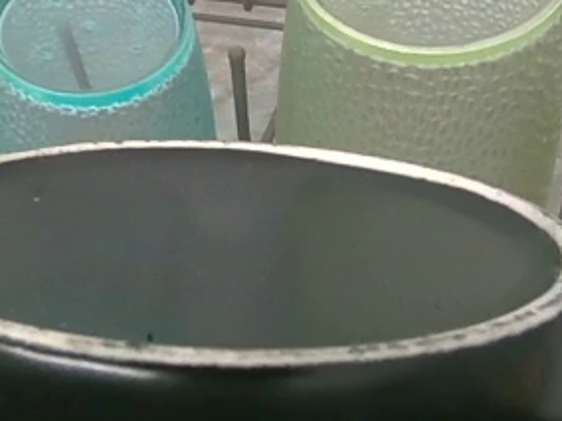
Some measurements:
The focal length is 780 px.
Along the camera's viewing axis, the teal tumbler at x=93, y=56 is 186 millimetres out.
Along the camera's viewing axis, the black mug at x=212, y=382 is 53 millimetres out.
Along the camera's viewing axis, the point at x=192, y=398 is 53 millimetres out.
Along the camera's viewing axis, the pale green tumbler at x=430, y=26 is 156 millimetres out.
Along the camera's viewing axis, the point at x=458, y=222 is 87 millimetres out.
